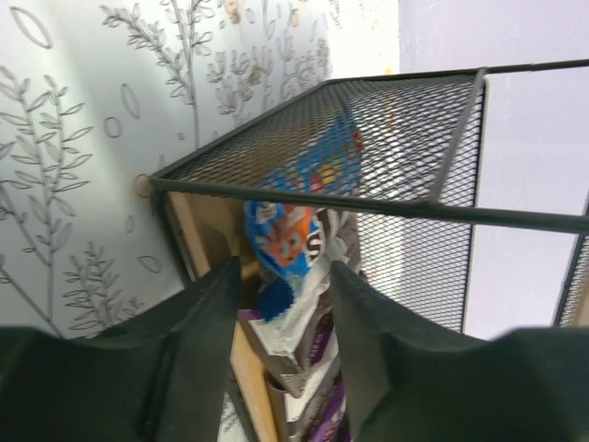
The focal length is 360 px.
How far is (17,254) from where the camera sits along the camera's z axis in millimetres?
98

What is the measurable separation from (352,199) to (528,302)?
477 millimetres

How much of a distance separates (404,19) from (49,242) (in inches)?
14.98

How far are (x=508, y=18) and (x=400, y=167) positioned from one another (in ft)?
1.050

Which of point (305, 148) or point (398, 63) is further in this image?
point (398, 63)

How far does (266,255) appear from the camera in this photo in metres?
0.143

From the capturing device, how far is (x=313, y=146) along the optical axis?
12.7 cm

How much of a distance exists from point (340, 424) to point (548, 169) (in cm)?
32.0

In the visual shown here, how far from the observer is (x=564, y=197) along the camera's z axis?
0.368m

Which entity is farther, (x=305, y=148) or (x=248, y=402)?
(x=248, y=402)

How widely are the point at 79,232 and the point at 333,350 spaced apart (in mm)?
156

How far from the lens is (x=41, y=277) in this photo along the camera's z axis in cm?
10.4

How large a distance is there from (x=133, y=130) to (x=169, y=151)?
0.055ft

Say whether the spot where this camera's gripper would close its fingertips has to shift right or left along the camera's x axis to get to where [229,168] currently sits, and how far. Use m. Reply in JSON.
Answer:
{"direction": "left", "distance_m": 0.019}

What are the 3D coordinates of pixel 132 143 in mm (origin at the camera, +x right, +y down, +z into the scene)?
(-53, -28, 123)

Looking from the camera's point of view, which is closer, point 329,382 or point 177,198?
point 177,198

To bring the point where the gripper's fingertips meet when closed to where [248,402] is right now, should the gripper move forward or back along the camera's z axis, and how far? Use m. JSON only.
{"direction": "forward", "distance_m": 0.037}

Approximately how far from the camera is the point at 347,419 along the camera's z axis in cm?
27.3

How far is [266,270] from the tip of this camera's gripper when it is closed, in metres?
0.008

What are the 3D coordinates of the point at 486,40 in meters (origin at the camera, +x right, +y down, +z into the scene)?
(0.188, -0.174, 0.337)

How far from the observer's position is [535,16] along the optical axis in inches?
12.11

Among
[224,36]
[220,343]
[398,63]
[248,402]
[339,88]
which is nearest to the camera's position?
[220,343]

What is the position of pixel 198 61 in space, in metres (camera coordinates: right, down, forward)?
(-0.035, -0.065, 0.142)

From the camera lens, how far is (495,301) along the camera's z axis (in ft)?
1.573

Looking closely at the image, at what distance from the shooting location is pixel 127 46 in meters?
0.116

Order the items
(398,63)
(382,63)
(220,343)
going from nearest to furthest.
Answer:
(220,343) → (382,63) → (398,63)

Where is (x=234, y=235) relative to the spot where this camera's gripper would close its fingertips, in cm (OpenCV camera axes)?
(-2.1, -1.3, 0.2)
